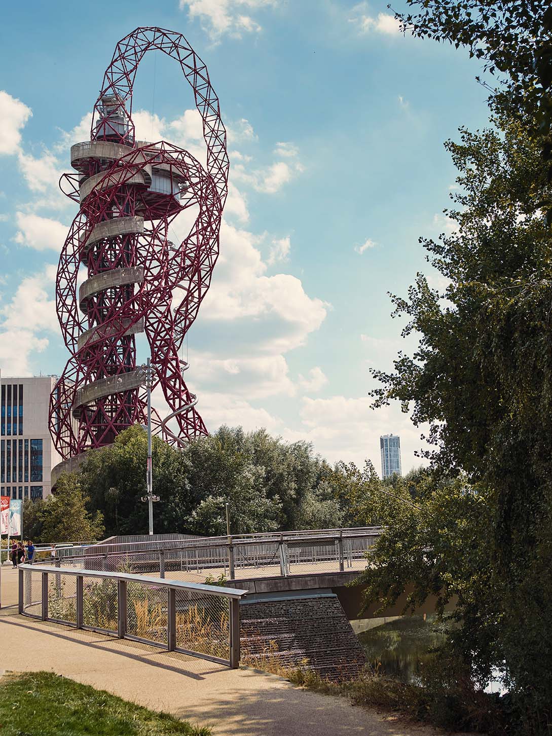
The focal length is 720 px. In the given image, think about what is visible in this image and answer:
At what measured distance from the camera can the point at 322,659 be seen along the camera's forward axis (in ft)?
64.5

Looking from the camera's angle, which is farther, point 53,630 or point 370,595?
point 370,595

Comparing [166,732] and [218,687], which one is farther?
[218,687]

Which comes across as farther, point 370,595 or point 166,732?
point 370,595

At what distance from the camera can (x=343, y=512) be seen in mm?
46625

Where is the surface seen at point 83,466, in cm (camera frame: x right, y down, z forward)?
(-1433, 731, 5381)

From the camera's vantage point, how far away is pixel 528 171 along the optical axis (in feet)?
42.4

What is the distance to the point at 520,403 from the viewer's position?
799cm

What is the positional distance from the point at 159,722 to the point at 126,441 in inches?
1889

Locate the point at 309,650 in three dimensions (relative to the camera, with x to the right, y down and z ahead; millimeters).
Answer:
(934, 7873, 20141)

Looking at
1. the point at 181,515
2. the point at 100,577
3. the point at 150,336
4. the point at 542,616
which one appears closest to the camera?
the point at 542,616

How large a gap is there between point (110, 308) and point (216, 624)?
54.7 meters

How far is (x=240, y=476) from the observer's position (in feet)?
145

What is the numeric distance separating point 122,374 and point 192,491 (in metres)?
18.9

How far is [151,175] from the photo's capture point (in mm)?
67062

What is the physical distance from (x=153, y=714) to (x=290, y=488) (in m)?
41.4

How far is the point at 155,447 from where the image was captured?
163ft

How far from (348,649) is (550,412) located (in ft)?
49.3

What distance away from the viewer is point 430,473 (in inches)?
545

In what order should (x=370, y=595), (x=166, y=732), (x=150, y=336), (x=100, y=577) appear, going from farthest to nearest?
(x=150, y=336) > (x=370, y=595) > (x=100, y=577) > (x=166, y=732)

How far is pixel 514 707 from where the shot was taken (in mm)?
6969

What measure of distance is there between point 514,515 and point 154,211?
6355 centimetres

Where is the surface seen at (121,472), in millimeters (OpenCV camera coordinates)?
(-10263, 6972, 48062)
